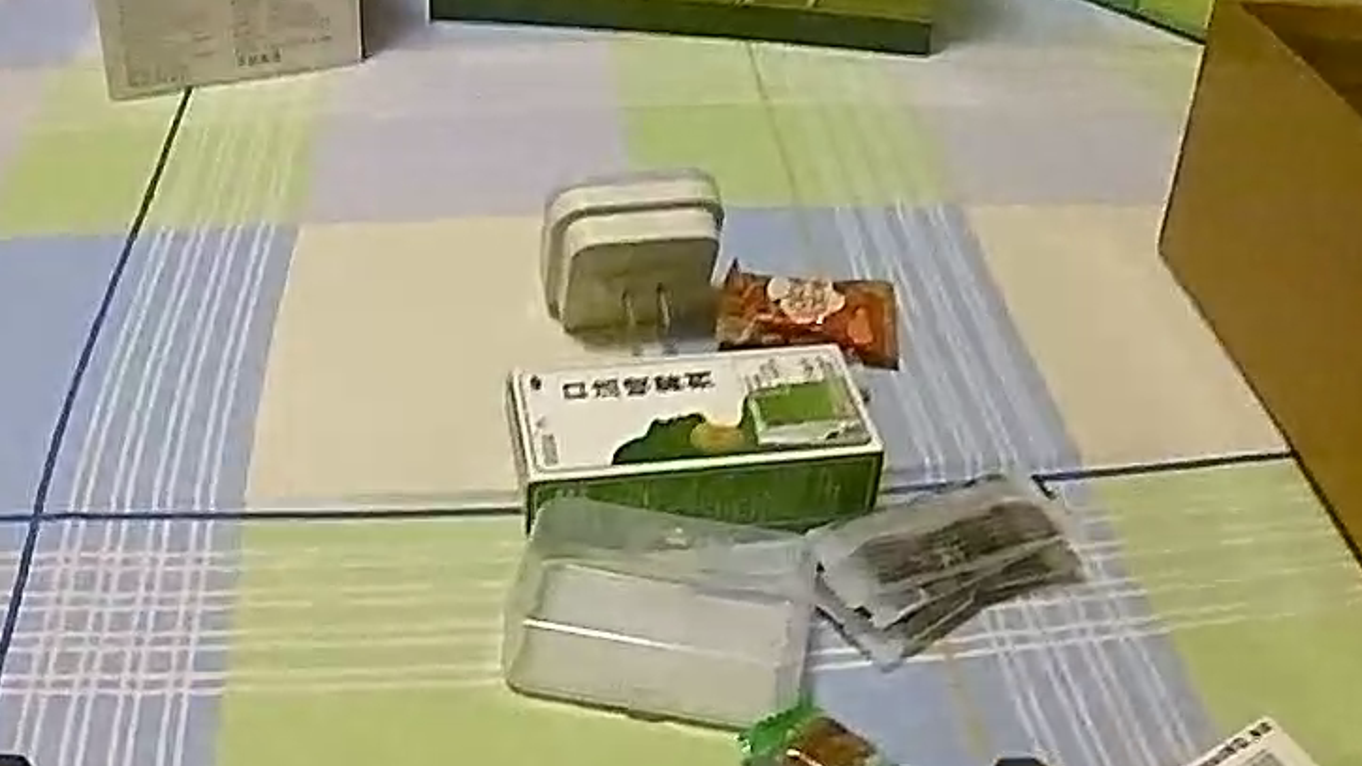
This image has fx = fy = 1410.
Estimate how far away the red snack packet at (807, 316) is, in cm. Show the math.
True span: about 6.7 cm
Edge pixels: (719, 308), (895, 325)
Apparent span = sqrt((895 - 719)^2 + (325 - 308)^2) = 177 px
Depth = focal length * true span / apparent span = 1410 * 6.7 / 177 = 53.4 cm
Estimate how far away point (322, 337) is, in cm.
52.5
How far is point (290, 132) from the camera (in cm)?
64.5
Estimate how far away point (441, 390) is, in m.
0.50
